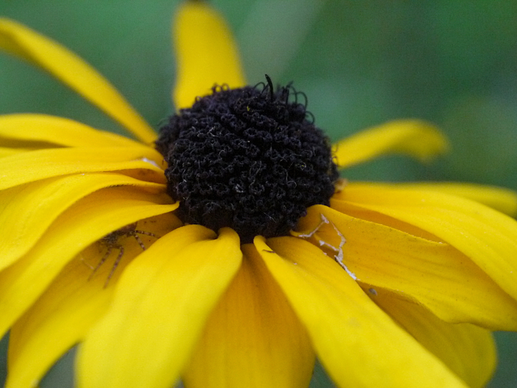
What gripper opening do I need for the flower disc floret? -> 16 mm
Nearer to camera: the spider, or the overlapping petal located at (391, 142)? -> The spider
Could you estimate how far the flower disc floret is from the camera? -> 68 mm
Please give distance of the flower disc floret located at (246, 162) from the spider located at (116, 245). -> 13 mm
